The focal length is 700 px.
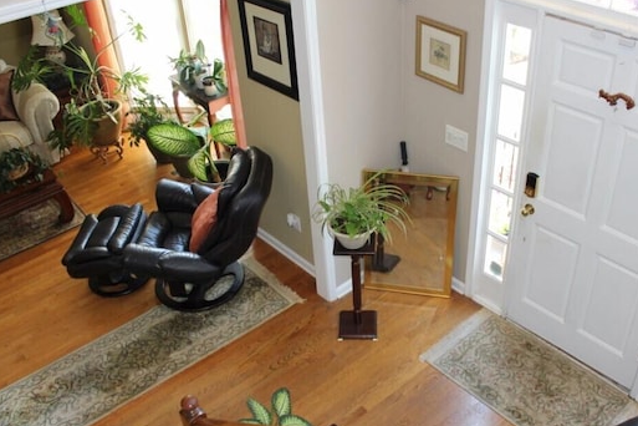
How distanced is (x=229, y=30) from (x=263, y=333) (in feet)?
6.93

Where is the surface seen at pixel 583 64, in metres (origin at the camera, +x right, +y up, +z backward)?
(1.33, 0.75, -3.47)

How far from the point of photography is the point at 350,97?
4.37 m

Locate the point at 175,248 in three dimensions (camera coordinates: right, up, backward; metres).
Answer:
(-1.00, -0.25, -4.95)

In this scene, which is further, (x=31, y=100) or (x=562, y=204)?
(x=31, y=100)

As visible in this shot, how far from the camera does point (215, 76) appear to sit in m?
6.13

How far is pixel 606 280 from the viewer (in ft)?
12.8

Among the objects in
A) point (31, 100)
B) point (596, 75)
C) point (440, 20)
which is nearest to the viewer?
point (596, 75)

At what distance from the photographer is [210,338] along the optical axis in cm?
470

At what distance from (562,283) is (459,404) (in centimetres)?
96

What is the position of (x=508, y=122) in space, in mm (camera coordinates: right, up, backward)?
(1109, 529, -4059)

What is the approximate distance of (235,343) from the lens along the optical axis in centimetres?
465

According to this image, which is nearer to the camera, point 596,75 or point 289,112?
point 596,75

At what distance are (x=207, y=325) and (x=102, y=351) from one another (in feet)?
2.27

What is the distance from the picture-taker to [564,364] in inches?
168

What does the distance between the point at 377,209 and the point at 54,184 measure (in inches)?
115

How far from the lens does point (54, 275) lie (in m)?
5.38

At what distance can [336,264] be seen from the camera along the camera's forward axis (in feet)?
16.0

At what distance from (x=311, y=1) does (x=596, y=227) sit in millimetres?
2013

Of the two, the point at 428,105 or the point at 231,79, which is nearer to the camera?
the point at 428,105

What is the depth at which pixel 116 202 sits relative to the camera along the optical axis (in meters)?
6.15

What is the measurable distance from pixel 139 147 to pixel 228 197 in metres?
2.61

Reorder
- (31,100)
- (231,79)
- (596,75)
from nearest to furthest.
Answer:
(596,75) < (231,79) < (31,100)
